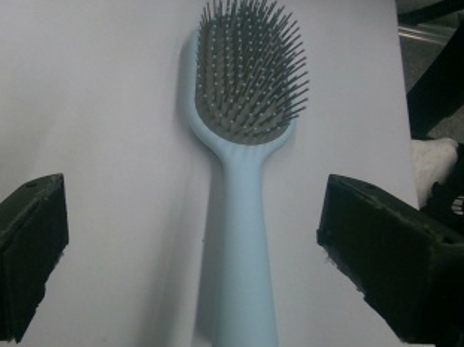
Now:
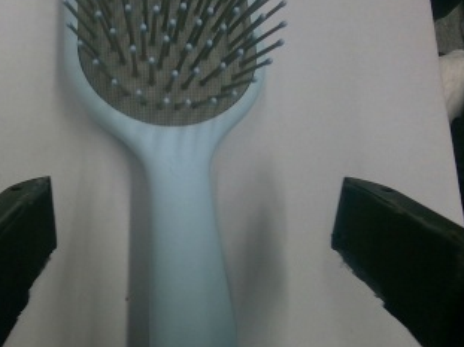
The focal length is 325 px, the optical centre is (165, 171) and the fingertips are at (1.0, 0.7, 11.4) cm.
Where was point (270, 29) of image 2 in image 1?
[300, 100]
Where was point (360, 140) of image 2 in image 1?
[354, 172]
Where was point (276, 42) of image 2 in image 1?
[302, 107]
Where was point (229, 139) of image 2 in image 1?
[272, 160]
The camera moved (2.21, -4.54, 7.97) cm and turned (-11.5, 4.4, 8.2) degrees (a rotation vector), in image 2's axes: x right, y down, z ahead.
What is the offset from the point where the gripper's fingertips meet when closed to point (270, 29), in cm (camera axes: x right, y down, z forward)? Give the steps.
In image 1: (300, 100)
Lens distortion: small
With the camera's turn undone = (300, 100) rotated by (11.5, -4.4, -8.2) degrees = (264, 13)
Parallax in y = 13 - 29 = -16 px
Pixels from centre = 13 - 171 = -158 px
Depth = (focal length · move down - pixels from centre · move ahead) / parallax = (325 · (-4.54) - (-158) · 7.97) / (-16) = (-1475.5 - (-1259.26)) / (-16) = -216.24 / (-16) = 13.5 cm
Right of the camera = (x - centre x) · depth / focal length = (270 - 165) · 13.5 / 325 = 4.4 cm
Down from the camera = (y - centre y) · depth / focal length = (29 - 171) · 13.5 / 325 = -5.9 cm
Offset = (right, down, depth) - fingertips = (4.4, -5.9, 13.5) - (1.0, 0.7, 11.4) = (3.4, -6.6, 2.1) cm
Would the fingertips close on that exact spot? no
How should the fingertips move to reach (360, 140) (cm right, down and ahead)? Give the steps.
In image 1: (354, 172)
Lens distortion: small
With the camera's turn undone = (354, 172) rotated by (11.5, -4.4, -8.2) degrees = (320, 82)
Parallax in y = 82 - 140 = -58 px
Pixels from centre = 82 - 171 = -89 px
Depth = (focal length · move down - pixels from centre · move ahead) / parallax = (325 · (-4.54) - (-89) · 7.97) / (-58) = (-1475.5 - (-709.33)) / (-58) = -766.17 / (-58) = 13.2 cm
Right of the camera = (x - centre x) · depth / focal length = (360 - 165) · 13.2 / 325 = 7.9 cm
Down from the camera = (y - centre y) · depth / focal length = (140 - 171) · 13.2 / 325 = -1.3 cm
Offset = (right, down, depth) - fingertips = (7.9, -1.3, 13.2) - (1.0, 0.7, 11.4) = (6.9, -2.0, 1.8) cm
Would the fingertips close on that exact spot? no
